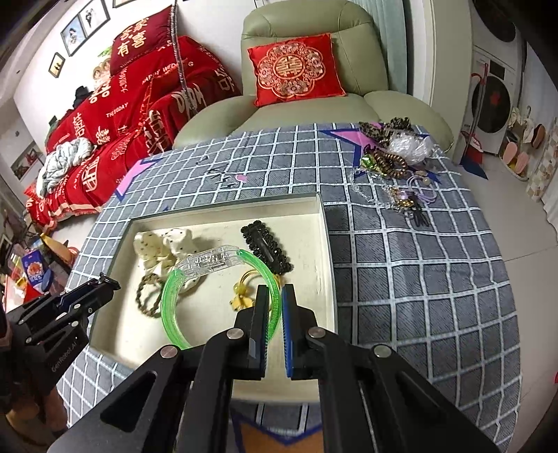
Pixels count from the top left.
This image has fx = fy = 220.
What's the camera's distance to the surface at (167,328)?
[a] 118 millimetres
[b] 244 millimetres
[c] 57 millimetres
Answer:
a
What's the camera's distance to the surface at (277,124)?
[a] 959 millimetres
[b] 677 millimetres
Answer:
b
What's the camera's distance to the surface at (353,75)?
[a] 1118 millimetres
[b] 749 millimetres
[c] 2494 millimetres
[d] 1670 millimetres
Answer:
b
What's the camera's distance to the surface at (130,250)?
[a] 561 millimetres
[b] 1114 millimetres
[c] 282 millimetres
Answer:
c
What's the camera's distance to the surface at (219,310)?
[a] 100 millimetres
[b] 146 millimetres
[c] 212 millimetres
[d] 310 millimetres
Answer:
c
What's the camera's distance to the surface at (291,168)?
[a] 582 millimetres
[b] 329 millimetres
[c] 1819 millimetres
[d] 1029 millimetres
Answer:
b
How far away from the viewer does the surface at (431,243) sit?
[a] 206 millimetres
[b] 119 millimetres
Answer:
a
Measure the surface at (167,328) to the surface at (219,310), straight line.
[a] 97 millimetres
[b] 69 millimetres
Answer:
a
